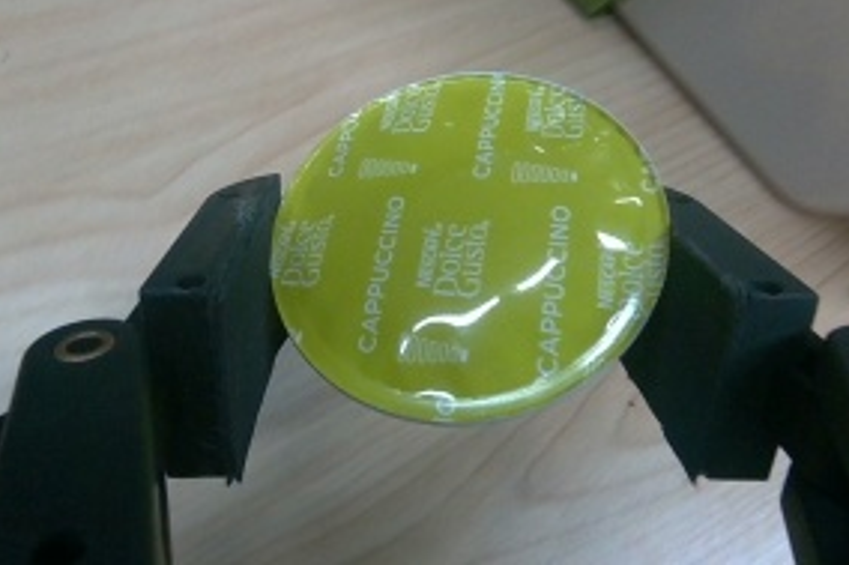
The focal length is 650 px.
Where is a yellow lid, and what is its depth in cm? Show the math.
Pixel: (470, 243)
Endpoints: (273, 246), (665, 246)
Apparent size = 665 - 273 = 392 px
Actual size ≈ 5.2 cm
Distance = focal length · actual size / apparent size = 650 · 5.2 / 392 = 8.6 cm
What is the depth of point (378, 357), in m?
0.08
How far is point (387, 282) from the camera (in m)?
0.08
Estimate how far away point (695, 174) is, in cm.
20.6
